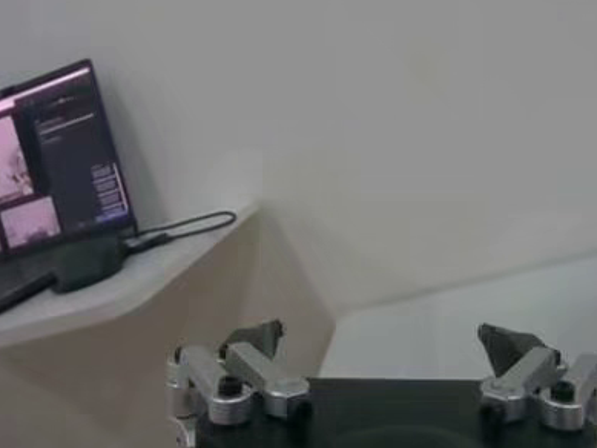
Prompt: How far off is the laptop @ <9, 177> from the point at <186, 74>? Reply in plain English.
Response: The distance is about 30.6 centimetres.

Prompt: Which of the two, the point at <313, 425> or the laptop @ <9, 177>, is further from the camera? Reply in plain English.
Response: The laptop @ <9, 177> sits farther back.

Prompt: From this vantage point, how far off is the point at <23, 178>? Reply in plain English.
Response: The point at <23, 178> sits about 78.3 centimetres away.

Prompt: how far is it the point at <221, 161> to the point at <23, 178>
Reply in plain English.
Response: I get 29.1 centimetres.

